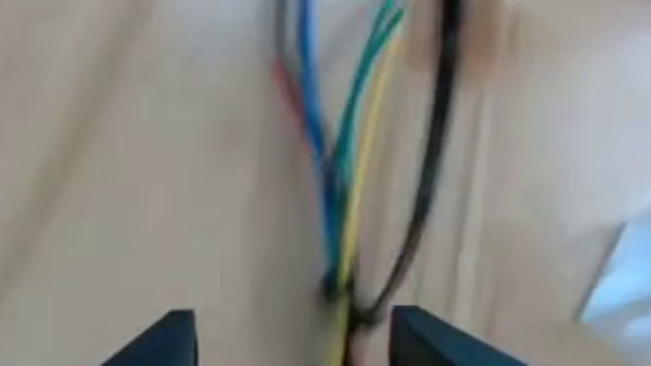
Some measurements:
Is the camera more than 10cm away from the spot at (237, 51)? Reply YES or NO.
YES.
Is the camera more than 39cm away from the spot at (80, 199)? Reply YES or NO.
NO.
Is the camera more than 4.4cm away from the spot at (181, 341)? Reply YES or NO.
YES.
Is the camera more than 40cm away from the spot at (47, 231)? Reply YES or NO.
NO.
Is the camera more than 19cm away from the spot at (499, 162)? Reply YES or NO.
YES.
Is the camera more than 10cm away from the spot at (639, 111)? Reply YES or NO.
YES.
